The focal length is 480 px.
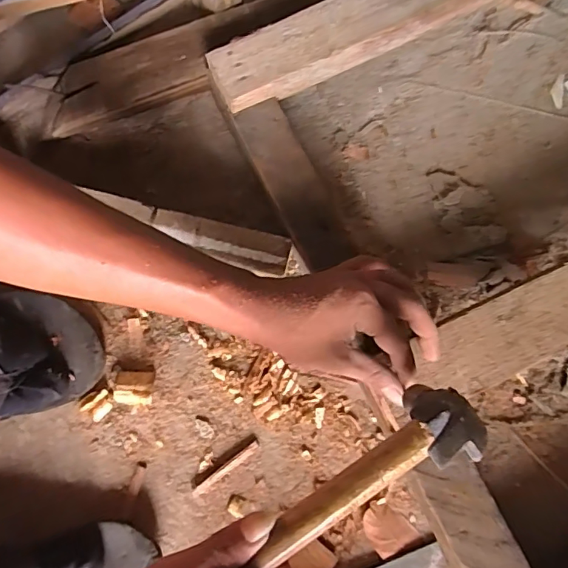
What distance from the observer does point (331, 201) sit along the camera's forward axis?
42.3 centimetres

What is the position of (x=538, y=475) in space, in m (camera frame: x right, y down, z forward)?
(0.226, 0.169, 0.462)

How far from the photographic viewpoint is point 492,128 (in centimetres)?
50.8

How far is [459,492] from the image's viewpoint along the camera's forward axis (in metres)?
0.396

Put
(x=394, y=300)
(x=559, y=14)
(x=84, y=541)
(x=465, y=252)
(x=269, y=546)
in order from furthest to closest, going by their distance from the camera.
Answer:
1. (x=559, y=14)
2. (x=465, y=252)
3. (x=84, y=541)
4. (x=394, y=300)
5. (x=269, y=546)

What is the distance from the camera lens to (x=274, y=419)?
458 mm

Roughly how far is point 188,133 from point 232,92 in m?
0.094

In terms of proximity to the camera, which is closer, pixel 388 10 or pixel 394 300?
pixel 394 300

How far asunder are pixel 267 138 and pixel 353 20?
0.136 m

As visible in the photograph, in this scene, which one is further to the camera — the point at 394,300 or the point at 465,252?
the point at 465,252

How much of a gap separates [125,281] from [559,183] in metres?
0.443

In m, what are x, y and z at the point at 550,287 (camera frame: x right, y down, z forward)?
(0.218, 0.002, 0.410)

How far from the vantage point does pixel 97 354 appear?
44.3cm

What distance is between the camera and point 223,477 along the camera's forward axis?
0.451 meters

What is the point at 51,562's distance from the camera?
15.66 inches

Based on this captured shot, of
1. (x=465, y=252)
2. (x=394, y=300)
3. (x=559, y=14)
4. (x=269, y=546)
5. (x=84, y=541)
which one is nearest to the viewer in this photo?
(x=269, y=546)

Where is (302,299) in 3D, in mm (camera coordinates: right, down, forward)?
(13, 10, 347)

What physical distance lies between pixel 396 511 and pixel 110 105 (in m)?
0.462

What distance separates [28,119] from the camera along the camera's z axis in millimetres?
492

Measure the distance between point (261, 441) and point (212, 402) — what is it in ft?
0.187

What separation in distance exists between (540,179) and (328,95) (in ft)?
0.770

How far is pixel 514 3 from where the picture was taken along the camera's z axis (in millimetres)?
524

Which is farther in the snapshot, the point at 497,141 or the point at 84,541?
the point at 497,141
